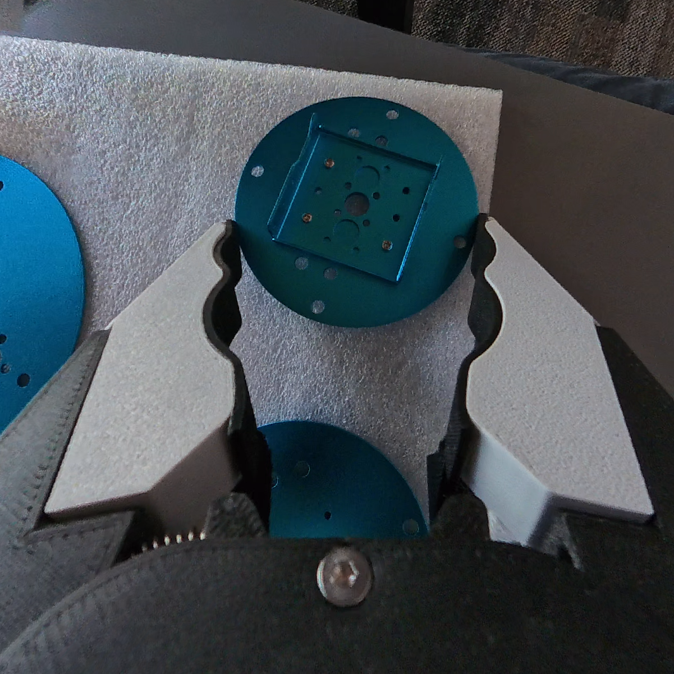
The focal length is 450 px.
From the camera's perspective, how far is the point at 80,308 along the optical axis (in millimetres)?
156

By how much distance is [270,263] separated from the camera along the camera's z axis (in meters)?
0.144

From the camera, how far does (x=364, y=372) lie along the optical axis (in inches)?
5.80

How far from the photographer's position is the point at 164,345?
9.0 centimetres

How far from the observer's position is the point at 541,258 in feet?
0.475

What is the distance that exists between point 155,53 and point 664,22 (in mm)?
1135

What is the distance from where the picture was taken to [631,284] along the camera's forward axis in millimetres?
141

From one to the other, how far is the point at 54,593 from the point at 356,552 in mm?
35

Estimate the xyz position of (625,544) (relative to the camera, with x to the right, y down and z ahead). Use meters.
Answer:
(0.036, 0.025, 0.060)

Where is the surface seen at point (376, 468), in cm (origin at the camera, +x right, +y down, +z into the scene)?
(1.2, 3.7, 14.3)

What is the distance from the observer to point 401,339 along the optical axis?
0.146 metres

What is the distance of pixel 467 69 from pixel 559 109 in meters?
0.036

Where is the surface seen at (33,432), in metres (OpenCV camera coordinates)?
(-0.047, 0.014, 0.077)

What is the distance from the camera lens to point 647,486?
0.065 metres

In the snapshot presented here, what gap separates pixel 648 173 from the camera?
142 millimetres
